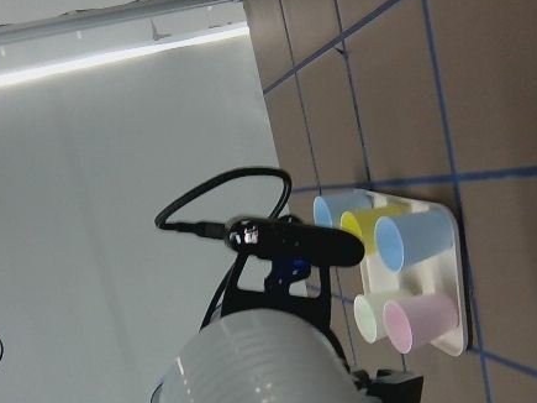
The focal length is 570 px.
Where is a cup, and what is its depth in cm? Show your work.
Position in the image: (409, 239)
Endpoints: (378, 246), (453, 233)
Span in pixels = √((453 - 378)² + (246 - 233)²) = 76 px
Physical span ≈ 10.2 cm
Distance = focal length × physical span / span in pixels = 570 × 10.2 / 76 = 76.5 cm
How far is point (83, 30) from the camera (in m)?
1.340
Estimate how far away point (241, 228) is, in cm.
33.8
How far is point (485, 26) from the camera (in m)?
0.604
